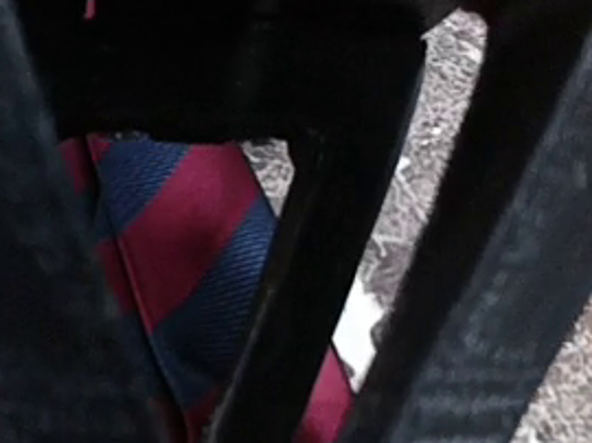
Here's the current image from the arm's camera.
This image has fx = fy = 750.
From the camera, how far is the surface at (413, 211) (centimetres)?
18.1 centimetres or so.
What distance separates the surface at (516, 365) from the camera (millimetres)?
About 47 millimetres from the camera.
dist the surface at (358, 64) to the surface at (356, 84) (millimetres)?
They're about 2 millimetres apart.
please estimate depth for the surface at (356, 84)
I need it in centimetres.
Approximately 7.0 centimetres.
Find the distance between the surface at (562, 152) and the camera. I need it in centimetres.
Estimated at 4.2 centimetres.
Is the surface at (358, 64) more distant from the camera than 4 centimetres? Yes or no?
Yes
